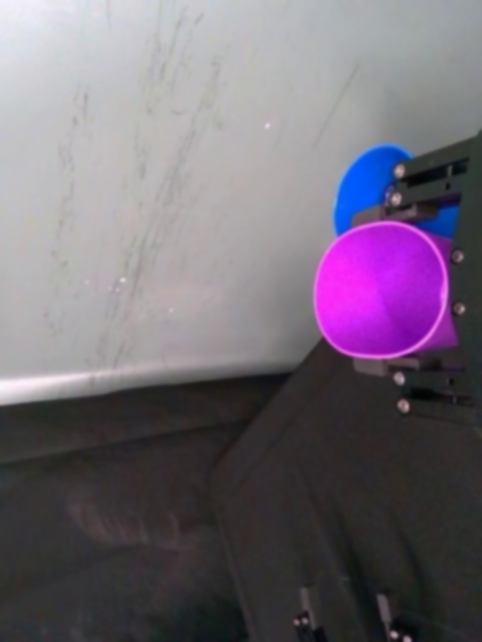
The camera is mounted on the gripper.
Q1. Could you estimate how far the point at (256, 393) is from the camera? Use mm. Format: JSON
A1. {"estimate_mm": 1000}

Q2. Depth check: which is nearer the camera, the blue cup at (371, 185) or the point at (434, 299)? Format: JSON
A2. {"estimate": "point at (434, 299)"}

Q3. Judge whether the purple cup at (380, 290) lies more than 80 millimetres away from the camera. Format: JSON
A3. {"estimate": true}

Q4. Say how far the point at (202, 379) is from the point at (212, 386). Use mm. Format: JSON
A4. {"estimate_mm": 81}

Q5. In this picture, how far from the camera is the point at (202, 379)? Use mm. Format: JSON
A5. {"estimate_mm": 1039}

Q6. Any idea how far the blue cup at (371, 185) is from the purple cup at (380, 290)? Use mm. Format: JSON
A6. {"estimate_mm": 104}

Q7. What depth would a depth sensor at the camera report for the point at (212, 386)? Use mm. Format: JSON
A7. {"estimate_mm": 965}

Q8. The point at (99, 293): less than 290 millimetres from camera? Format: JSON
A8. {"estimate": false}

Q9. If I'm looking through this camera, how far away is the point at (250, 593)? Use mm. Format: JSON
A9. {"estimate_mm": 678}

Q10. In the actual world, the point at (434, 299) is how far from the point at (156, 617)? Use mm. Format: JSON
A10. {"estimate_mm": 748}

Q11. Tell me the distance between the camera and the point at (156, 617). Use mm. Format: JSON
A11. {"estimate_mm": 668}

